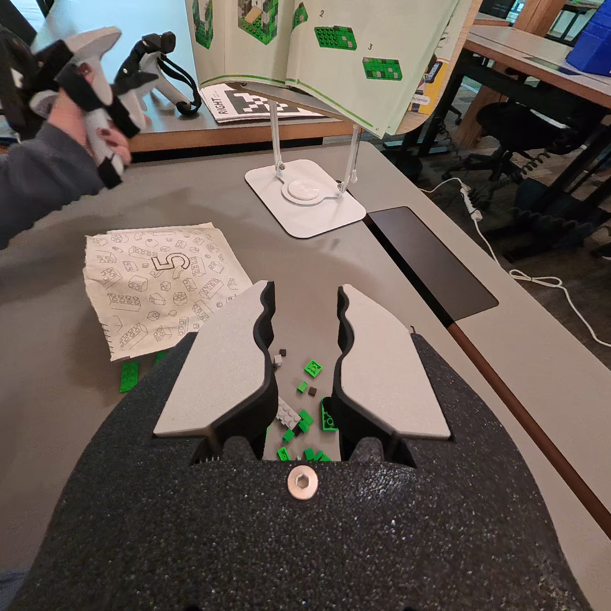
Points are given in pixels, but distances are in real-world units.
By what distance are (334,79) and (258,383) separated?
370 millimetres

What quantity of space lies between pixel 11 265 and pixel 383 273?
20.90 inches

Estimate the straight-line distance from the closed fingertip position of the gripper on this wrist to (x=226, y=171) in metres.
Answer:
0.496

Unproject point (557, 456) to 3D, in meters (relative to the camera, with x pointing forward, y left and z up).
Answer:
(0.278, -0.273, -0.163)

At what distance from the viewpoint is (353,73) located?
30.0 cm

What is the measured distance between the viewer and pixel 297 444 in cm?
26.2

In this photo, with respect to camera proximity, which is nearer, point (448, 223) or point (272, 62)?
point (272, 62)

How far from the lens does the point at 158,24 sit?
36.87 inches

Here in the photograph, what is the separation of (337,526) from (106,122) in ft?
1.506

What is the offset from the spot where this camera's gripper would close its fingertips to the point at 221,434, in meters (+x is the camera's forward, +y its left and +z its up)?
(-0.080, 0.021, -0.042)

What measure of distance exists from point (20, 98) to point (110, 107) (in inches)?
3.44

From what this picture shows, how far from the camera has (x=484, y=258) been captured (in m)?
0.448

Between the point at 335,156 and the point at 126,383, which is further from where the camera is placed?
the point at 335,156

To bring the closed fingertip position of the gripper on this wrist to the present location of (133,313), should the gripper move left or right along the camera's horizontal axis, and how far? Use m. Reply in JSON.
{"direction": "left", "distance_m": 0.183}

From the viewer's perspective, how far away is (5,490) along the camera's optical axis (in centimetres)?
22.2

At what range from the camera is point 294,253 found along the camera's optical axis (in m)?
0.415

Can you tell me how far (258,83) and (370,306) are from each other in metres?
0.420

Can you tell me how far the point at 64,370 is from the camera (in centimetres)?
28.2

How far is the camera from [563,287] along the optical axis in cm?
142.4

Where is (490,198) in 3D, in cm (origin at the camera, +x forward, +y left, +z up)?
(172.7, -124.7, 72.2)

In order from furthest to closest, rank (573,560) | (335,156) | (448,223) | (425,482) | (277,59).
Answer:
(335,156) → (448,223) → (277,59) → (573,560) → (425,482)

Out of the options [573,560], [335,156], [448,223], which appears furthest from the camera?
[335,156]

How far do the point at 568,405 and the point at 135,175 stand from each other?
2.518 feet

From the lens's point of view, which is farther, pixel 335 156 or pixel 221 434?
pixel 335 156

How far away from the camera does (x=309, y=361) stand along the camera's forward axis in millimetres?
314

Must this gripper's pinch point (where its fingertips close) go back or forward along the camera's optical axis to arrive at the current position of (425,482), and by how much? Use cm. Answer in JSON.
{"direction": "back", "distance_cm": 9.4}

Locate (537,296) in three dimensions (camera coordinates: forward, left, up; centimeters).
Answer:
(139.4, -125.9, 4.9)
